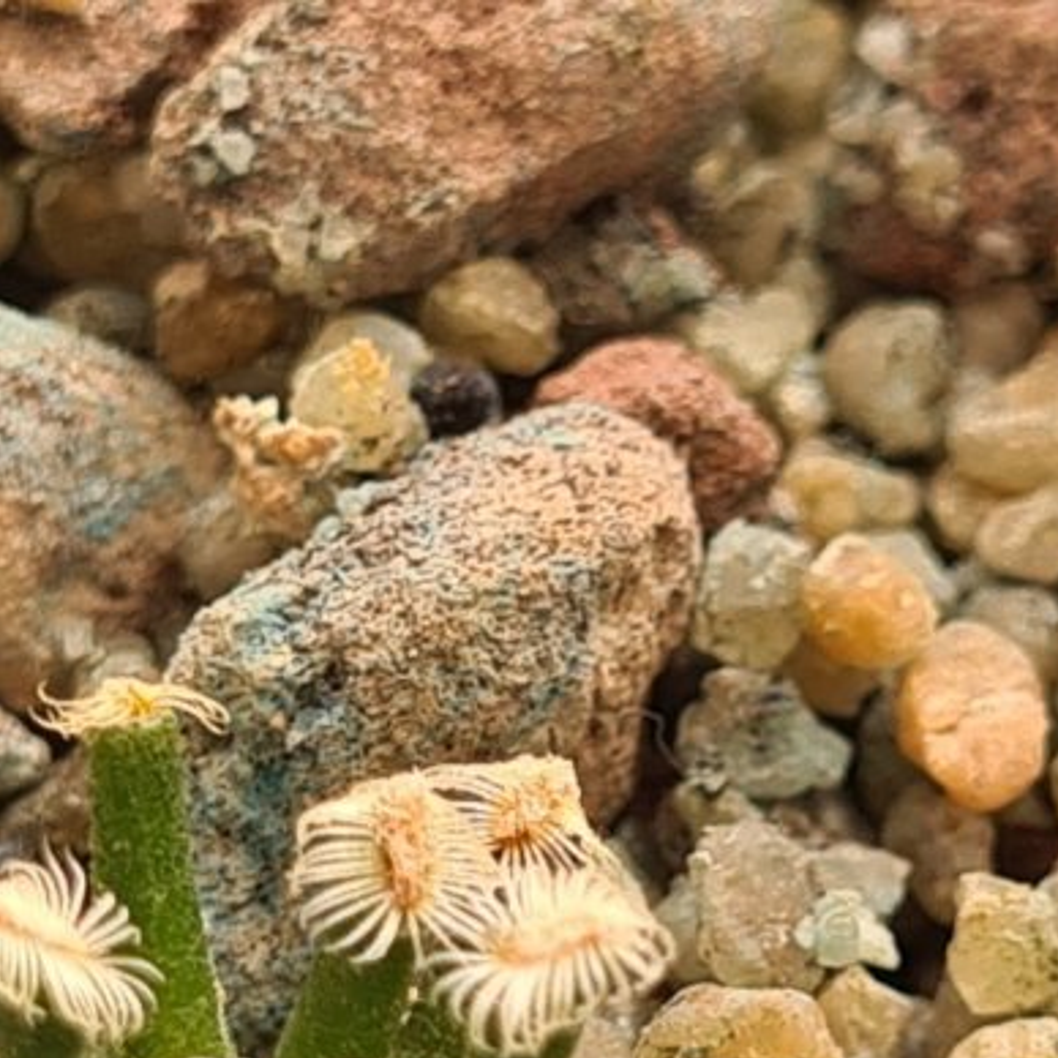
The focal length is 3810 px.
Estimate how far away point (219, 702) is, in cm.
13.5
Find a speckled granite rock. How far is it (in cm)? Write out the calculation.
Position in the image: (421, 606)
Edges: (203, 846), (672, 454)
Size in the image = √((672 - 203)² + (846 - 454)²) = 611 px
Actual size ≈ 2.2 cm
Distance = focal length · actual size / size in the image = 3810 · 2.2 / 611 = 13.7 cm
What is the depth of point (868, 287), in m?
0.16
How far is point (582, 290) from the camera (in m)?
0.15
